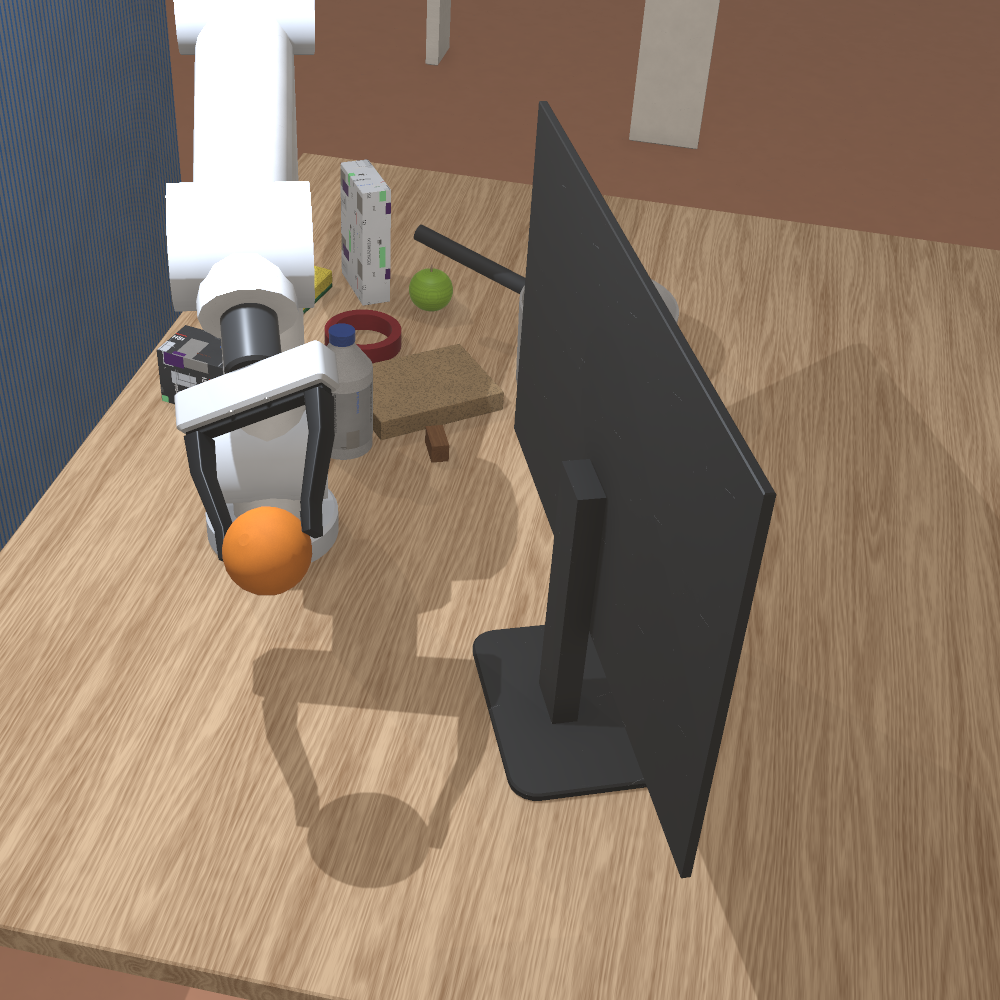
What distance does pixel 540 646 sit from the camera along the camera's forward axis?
142.2cm

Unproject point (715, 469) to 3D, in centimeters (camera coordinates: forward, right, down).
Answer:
(92.1, 14.1, -2.0)

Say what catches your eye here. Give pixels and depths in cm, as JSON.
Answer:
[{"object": "box", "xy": [365, 231], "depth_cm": 188.2}]

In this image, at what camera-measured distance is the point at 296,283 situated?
1177mm

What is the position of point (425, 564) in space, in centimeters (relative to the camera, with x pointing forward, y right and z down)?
(152.7, -8.1, 7.0)

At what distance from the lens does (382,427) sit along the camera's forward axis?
1.691 meters

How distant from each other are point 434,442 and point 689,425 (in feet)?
2.401

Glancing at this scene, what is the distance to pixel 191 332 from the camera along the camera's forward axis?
1730 mm

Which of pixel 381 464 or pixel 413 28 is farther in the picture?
pixel 413 28

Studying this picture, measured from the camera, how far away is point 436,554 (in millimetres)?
1541

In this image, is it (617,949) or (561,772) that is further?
(561,772)

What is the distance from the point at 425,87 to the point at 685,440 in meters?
3.825

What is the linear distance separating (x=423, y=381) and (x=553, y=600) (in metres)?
0.546

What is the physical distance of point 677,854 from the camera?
3.515 feet

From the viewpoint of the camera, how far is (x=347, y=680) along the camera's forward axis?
1.383m

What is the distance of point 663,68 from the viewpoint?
4160 millimetres

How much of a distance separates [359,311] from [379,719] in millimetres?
719

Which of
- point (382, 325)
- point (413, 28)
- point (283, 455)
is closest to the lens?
point (283, 455)
